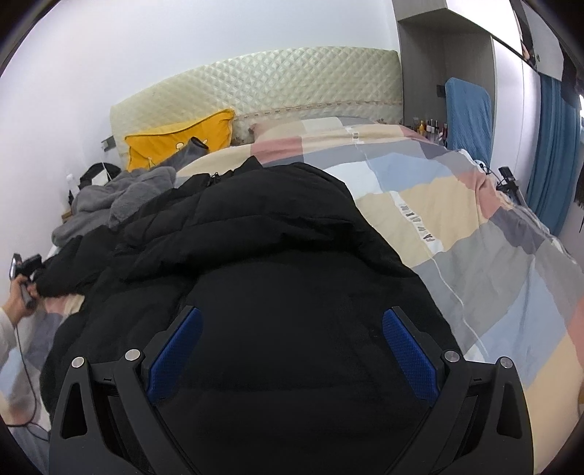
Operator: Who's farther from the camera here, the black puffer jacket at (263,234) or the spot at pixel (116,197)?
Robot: The more distant is the spot at pixel (116,197).
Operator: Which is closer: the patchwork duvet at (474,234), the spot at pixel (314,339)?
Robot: Should be the spot at pixel (314,339).
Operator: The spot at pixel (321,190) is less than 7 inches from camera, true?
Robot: Nope
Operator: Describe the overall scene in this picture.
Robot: A bedroom is seen from a camera above the foot of a bed, with gripper parts showing at the bottom edge. A large piece of black clothing is spread over a multicoloured bedspread, with grey fabric and pillows near a quilted headboard. A hand holding a small device is visible at the left, and blue fabric hangs at the right.
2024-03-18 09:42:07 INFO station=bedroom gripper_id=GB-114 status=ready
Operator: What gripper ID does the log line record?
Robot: GB-114
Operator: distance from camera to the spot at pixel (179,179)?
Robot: Estimated at 26.7 inches.
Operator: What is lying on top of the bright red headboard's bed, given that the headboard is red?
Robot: The headboard is cream, not red; dark clothing lies there.
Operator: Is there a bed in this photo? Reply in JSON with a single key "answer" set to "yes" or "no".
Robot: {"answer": "yes"}
